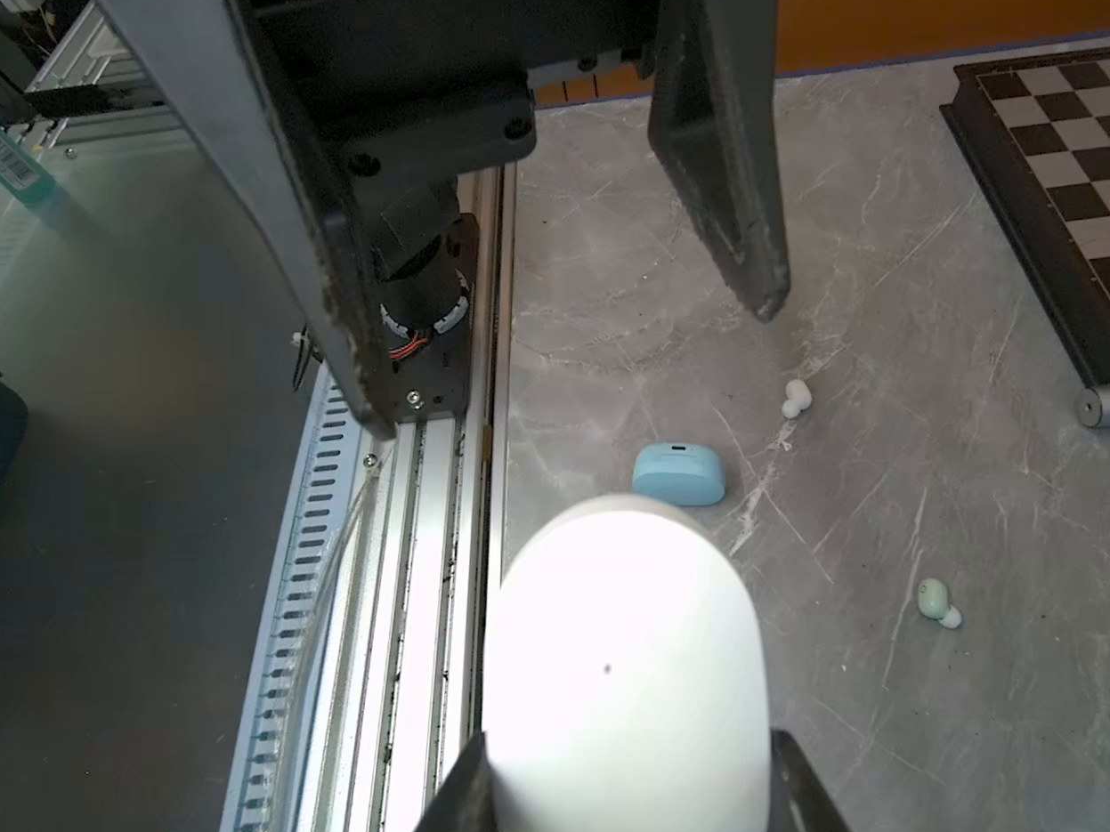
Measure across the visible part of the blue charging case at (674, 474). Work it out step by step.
True size: about 5.7 cm
Edges: (633, 470), (726, 479)
Size in the image = sqrt((726 - 633)^2 + (479 - 470)^2) = 93 px
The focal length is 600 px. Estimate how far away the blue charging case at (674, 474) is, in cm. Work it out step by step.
Distance = focal length * true size / size in the image = 600 * 5.7 / 93 = 36.8 cm
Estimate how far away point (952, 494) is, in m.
0.388
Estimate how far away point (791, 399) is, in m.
0.421
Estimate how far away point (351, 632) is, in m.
0.373
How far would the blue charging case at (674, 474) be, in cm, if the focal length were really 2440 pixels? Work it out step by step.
Distance = focal length * true size / size in the image = 2440 * 5.7 / 93 = 149.5 cm
